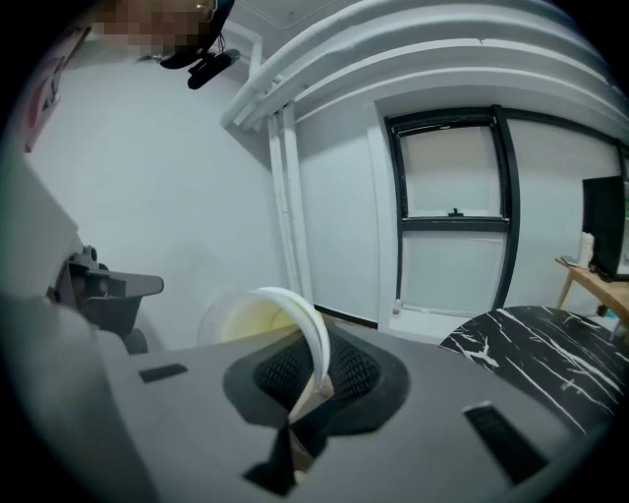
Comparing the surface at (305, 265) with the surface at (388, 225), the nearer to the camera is the surface at (388, 225).
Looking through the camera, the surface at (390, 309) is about 1080 mm away.
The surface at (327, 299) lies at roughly 1441 mm from the camera.
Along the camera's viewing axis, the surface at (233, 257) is 1191 mm out.
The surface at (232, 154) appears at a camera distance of 1089 mm.
